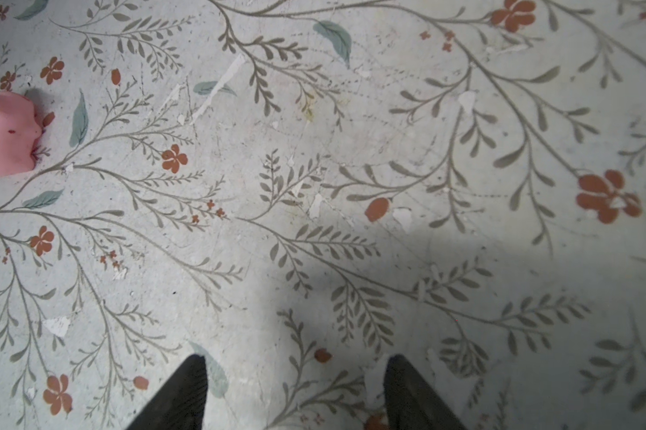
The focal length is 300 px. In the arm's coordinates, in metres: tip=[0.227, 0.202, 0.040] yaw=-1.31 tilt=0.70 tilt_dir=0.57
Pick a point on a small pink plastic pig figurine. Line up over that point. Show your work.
Small pink plastic pig figurine: pixel (1, 129)
Going straight down, the gripper lands at: (311, 345)
Gap right in the picture ~ -0.158 m
Gap up in the picture ~ 0.095 m
Picture right, in the arm's axes = (cos(yaw), sin(yaw)) = (cos(-1.31), sin(-1.31)) = (0.258, -0.966)
Picture up, in the arm's axes = (-sin(yaw), cos(yaw)) = (0.966, 0.258)
Move = gap right * picture right + gap up * picture up = -0.158 * (0.258, -0.966) + 0.095 * (0.966, 0.258) = (0.051, 0.177) m
Goal = tip + move = (0.227, 0.202) + (0.051, 0.177) = (0.278, 0.379) m
Distance to move = sqrt(0.051**2 + 0.177**2) = 0.184 m
Lined up before moving (within 0.02 m)? 0.184 >= 0.02, so no
